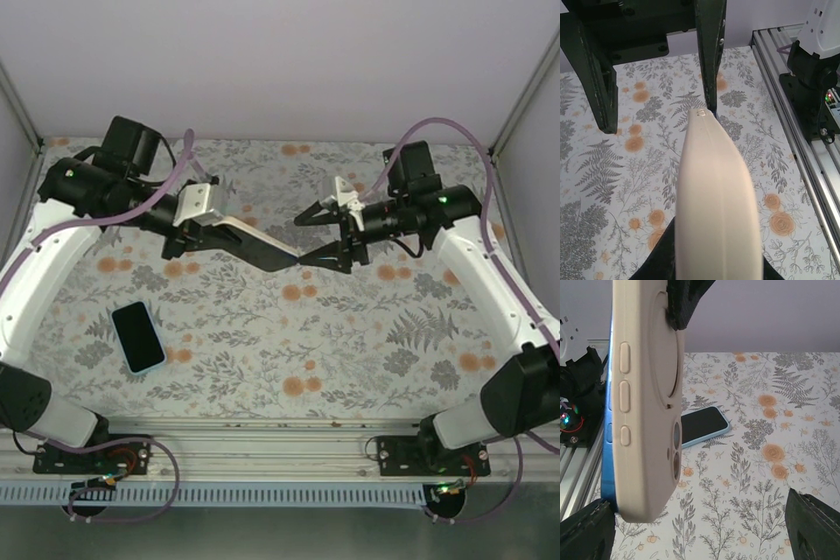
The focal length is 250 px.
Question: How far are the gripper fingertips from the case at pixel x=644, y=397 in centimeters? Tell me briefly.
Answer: 4.8 cm, roughly.

